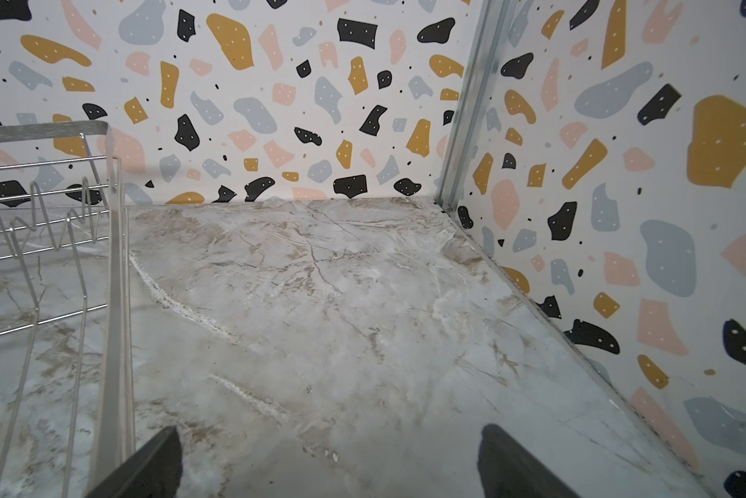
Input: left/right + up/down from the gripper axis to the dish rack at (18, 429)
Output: Left by 19.5 cm, down by 8.4 cm.
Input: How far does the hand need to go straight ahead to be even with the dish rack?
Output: About 6.9 cm.
